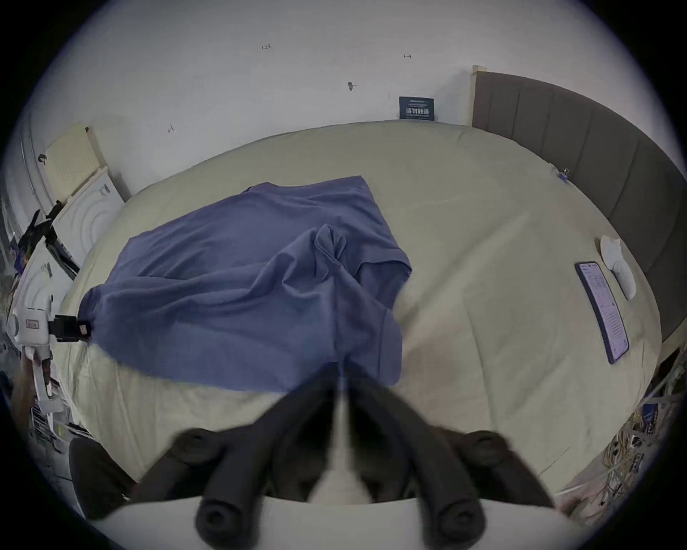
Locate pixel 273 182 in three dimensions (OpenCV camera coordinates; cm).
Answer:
(-14.3, -18.9, 37.2)

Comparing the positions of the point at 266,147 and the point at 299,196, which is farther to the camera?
the point at 266,147

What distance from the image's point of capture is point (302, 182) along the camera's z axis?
0.351 meters

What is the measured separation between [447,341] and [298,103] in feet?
3.445

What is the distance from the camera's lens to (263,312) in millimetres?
184

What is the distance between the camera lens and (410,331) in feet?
0.534

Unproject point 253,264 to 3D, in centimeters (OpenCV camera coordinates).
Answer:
(-10.3, -1.3, 21.8)

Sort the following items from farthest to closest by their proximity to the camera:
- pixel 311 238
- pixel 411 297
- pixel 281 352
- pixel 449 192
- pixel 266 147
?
pixel 266 147 > pixel 449 192 > pixel 311 238 > pixel 411 297 > pixel 281 352

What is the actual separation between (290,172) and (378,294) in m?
0.354

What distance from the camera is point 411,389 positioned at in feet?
0.442

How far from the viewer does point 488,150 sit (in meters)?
0.404

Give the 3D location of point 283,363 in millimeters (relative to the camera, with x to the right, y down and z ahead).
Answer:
(-49, 72, 152)

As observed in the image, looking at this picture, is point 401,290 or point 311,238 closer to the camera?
point 401,290

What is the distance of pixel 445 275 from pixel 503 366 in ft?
0.346

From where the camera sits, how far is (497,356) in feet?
0.444

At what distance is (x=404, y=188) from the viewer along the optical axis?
298 mm

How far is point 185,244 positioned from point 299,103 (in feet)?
2.824

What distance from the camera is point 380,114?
75.6 centimetres

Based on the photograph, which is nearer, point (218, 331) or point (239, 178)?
point (218, 331)

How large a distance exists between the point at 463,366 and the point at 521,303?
101mm

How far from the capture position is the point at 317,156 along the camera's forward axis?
44.8 cm

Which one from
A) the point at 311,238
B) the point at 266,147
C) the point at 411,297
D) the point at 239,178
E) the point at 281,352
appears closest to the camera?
the point at 281,352

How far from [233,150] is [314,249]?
91.1 centimetres
